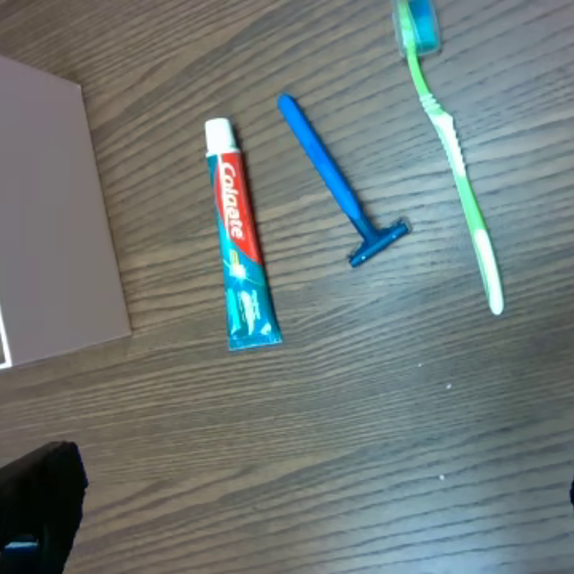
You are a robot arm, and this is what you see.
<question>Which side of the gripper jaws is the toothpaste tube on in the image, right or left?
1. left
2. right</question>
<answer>1. left</answer>
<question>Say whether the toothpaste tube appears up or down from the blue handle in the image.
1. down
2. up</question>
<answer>1. down</answer>
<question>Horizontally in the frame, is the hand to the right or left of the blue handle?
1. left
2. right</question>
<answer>2. right</answer>
